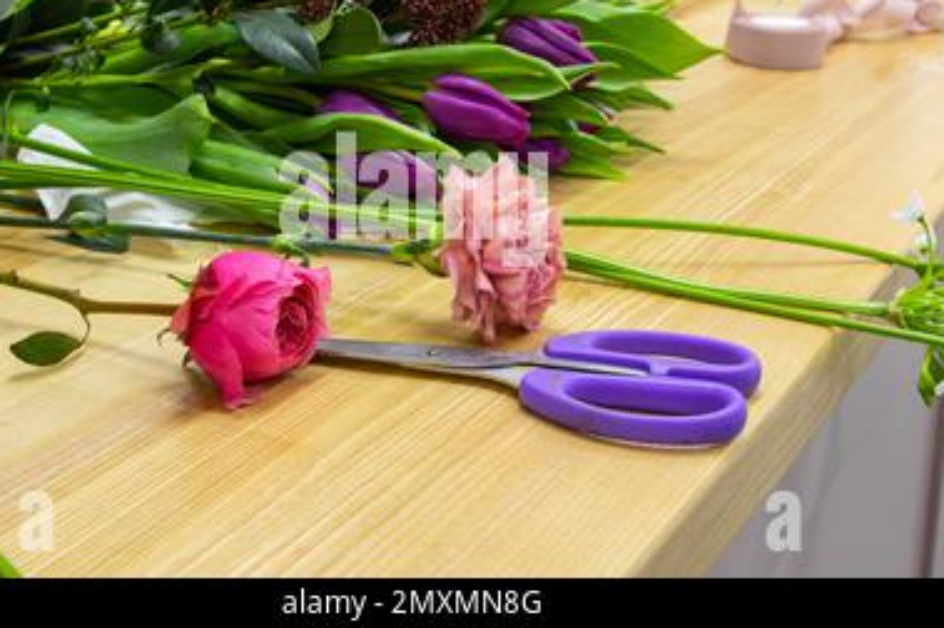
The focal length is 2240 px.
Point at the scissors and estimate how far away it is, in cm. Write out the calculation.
Pixel: (601, 382)
Edge pixels: (317, 352), (750, 392)
Span in pixels = √((750 − 317)² + (392 − 352)²) = 435 px
Real span ≈ 19.4 cm
Distance = focal length × real span ÷ span in pixels = 2240 × 19.4 ÷ 435 = 99.9 cm
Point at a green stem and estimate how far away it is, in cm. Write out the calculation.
Pixel: (748, 233)
Edge pixels: (566, 218), (922, 265)
Span in pixels = √((922 − 566)² + (265 − 218)²) = 359 px
Real span ≈ 18.5 cm
Distance = focal length × real span ÷ span in pixels = 2240 × 18.5 ÷ 359 = 115.4 cm
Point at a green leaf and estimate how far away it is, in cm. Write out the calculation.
Pixel: (444, 66)
Edge pixels: (325, 63), (559, 71)
Span in pixels = √((559 − 325)² + (71 − 63)²) = 234 px
Real span ≈ 13.1 cm
Distance = focal length × real span ÷ span in pixels = 2240 × 13.1 ÷ 234 = 125.4 cm
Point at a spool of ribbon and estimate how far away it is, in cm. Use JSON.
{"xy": [838, 23], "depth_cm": 179.7}
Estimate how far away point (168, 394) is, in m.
1.015
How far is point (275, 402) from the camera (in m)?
1.009
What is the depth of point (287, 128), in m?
1.252
